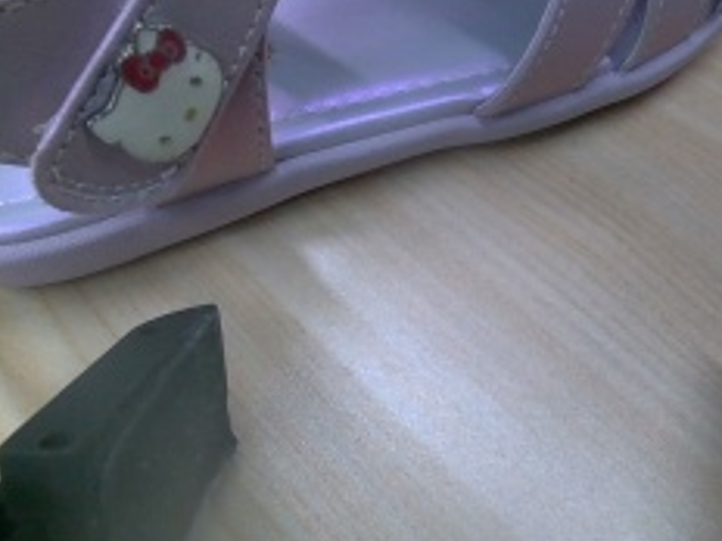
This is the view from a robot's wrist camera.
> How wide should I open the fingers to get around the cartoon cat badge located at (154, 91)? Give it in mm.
12mm
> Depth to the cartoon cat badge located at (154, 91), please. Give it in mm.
77mm
